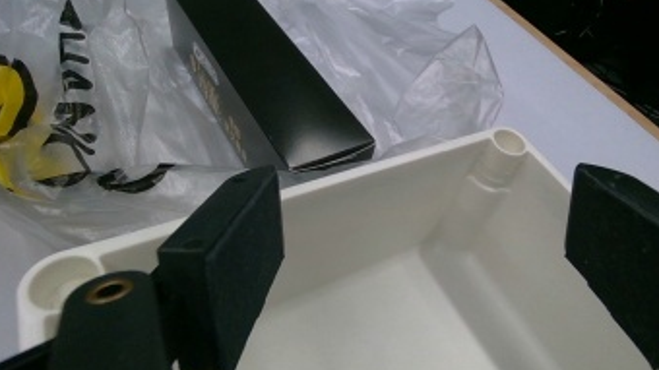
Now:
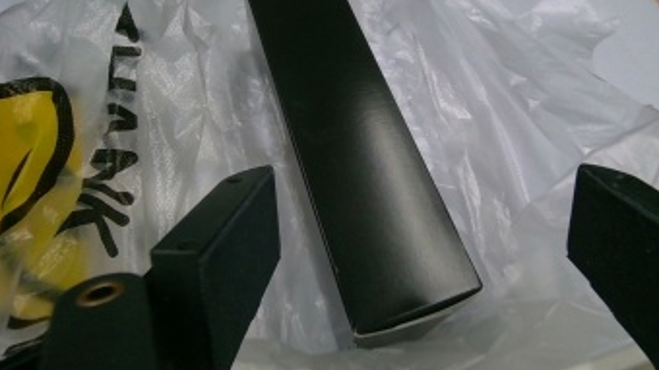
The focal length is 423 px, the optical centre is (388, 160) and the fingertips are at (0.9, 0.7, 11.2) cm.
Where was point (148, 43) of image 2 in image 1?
[90, 29]
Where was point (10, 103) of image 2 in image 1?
out of view
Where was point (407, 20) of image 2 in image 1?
[301, 16]
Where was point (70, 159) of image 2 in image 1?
[36, 111]
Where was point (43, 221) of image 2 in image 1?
[28, 140]
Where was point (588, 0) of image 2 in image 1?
out of view
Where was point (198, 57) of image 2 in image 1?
[138, 32]
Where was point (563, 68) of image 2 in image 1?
[418, 30]
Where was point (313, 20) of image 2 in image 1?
[227, 3]
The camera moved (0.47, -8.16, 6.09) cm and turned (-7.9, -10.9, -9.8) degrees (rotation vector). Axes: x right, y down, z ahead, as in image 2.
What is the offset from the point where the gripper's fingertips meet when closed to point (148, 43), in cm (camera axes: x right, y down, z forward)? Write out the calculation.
Match in image 1: (90, 29)
Lens distortion: small
Corrected for the turn = (90, 29) rotated by (7.9, 10.9, 9.8) degrees = (213, -62)
Disparity in y = -62 - 43 = -105 px
Pixels from centre = -62 - 160 = -222 px
Depth = (focal length * move down - pixels from centre * move ahead) / disparity = (423 * (-8.16) - (-222) * 6.09) / (-105) = (-3451.68 - (-1351.98)) / (-105) = -2099.7 / (-105) = 20.0 cm
Right of the camera ~ -11.5 cm
Down from the camera ~ -5.6 cm
From the fingertips = (right, down, depth) - fingertips = (-11.5, -5.6, 20.0) - (0.9, 0.7, 11.2) = (-12.4, -6.3, 8.8) cm
Is that point where the fingertips would close? no
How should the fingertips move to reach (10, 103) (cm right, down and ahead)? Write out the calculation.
Match in image 1: out of view, so can't triangulate
Depth ~ 16.8 cm
Right of the camera ~ -15.2 cm
Down from the camera ~ -2.3 cm
From the fingertips = (right, down, depth) - fingertips = (-15.2, -2.3, 16.8) - (0.9, 0.7, 11.2) = (-16.1, -3.0, 5.6) cm
Is that point where the fingertips would close? no
